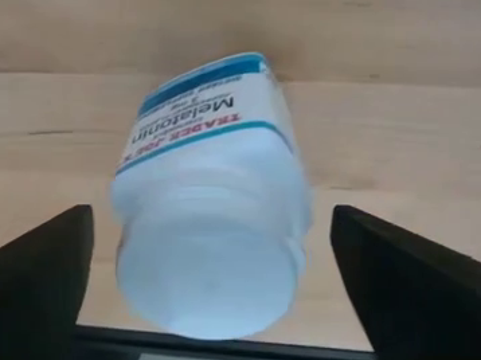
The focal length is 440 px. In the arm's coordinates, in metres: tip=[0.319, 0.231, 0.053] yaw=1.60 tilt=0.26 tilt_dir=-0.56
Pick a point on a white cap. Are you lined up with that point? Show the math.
White cap: pixel (208, 257)
Spot straight below the gripper: (218, 220)
Error right in the picture ≈ -0.001 m
Error up in the picture ≈ 0.010 m, after correcting for the viewing angle (in raw pixels, the point is below the landing spot)
Picture right, in the arm's axes = (cos(yaw), sin(yaw)) = (cos(1.60), sin(1.60)) = (-0.029, 1.000)
Picture up, in the arm's axes = (-sin(yaw), cos(yaw)) = (-1.000, -0.029)
Move = error right · picture right + error up · picture up = -0.001 · (-0.029, 1.000) + 0.010 · (-1.000, -0.029) = (-0.010, -0.001) m
Target = tip + move = (0.319, 0.231) + (-0.010, -0.001) = (0.309, 0.230) m
Distance to move = √((-0.010)² + (-0.001)²) = 0.010 m
Lined up (within 0.02 m)? 0.010 < 0.02, so yes
